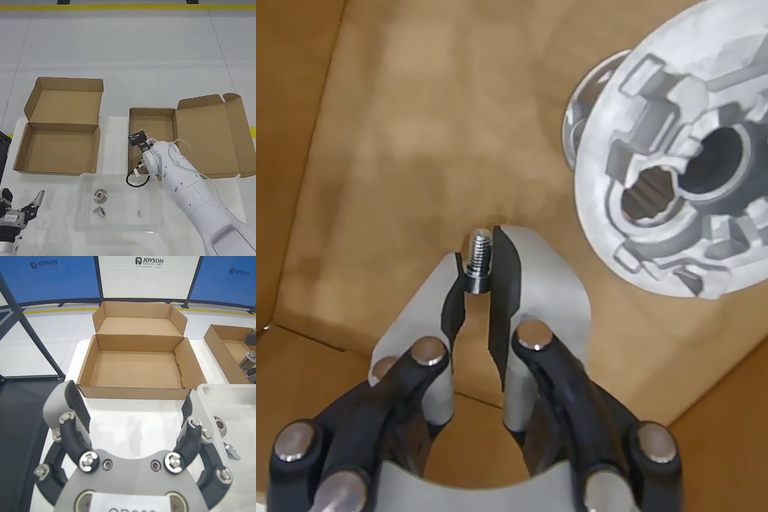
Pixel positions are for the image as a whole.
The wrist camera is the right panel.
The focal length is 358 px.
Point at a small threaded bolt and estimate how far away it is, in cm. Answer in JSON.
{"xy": [476, 270], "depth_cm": 12.4}
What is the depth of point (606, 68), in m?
0.108
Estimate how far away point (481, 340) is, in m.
0.158
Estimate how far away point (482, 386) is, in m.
0.170
